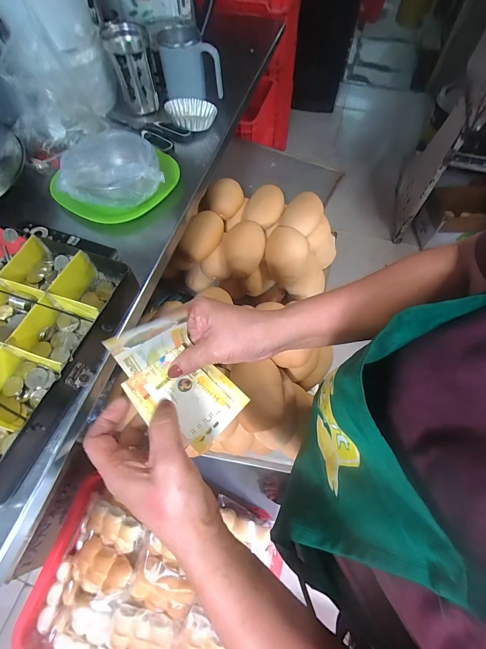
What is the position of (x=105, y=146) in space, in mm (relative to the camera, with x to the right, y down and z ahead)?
(-217, -279, 460)

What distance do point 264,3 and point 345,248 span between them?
1025mm

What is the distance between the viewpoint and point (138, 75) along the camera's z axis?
525 mm

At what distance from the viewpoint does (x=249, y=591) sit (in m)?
0.199

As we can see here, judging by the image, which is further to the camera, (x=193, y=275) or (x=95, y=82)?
(x=193, y=275)

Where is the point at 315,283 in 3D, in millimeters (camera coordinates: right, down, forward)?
(170, -94, 681)

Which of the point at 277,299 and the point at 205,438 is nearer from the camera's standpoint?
the point at 205,438

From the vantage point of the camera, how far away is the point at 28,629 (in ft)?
1.971

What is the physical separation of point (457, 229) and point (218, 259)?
1.223 m

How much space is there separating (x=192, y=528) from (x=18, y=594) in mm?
1200

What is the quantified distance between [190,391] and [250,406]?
0.187m

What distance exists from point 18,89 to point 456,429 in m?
0.711

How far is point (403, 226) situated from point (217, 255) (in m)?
1.244

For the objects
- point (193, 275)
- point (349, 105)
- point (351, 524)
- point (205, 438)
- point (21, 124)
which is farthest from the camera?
point (349, 105)

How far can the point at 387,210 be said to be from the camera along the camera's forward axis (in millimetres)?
1512

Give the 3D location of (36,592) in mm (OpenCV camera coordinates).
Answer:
(-454, 590, 644)

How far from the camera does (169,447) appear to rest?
212mm

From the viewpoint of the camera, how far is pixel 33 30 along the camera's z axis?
0.412 m

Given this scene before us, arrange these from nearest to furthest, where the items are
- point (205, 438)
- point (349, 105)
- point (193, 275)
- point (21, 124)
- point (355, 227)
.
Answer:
point (205, 438) → point (21, 124) → point (193, 275) → point (355, 227) → point (349, 105)

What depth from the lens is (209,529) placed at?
0.678 ft

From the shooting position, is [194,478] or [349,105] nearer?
[194,478]

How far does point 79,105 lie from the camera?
1.607ft

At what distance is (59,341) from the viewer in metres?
0.371
